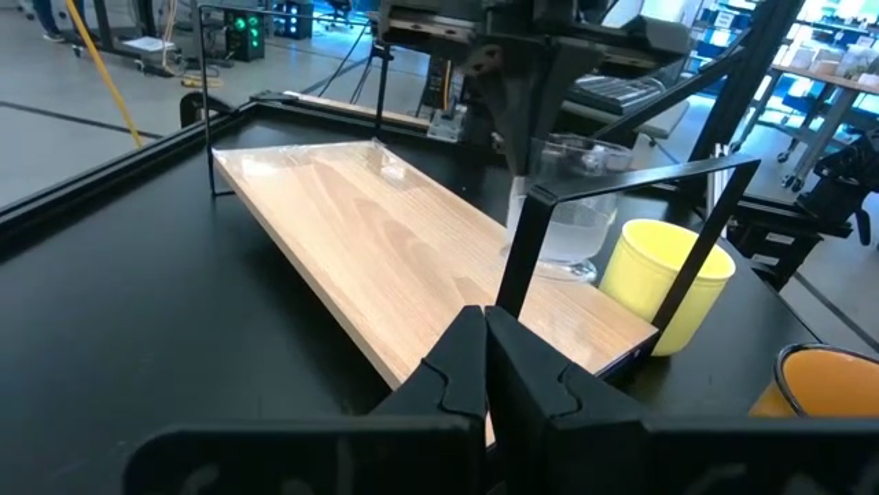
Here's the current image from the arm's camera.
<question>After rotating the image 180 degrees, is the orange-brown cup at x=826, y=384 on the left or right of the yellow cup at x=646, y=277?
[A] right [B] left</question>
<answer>B</answer>
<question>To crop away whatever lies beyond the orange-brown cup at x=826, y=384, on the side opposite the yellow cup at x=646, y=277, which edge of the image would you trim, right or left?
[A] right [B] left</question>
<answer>A</answer>
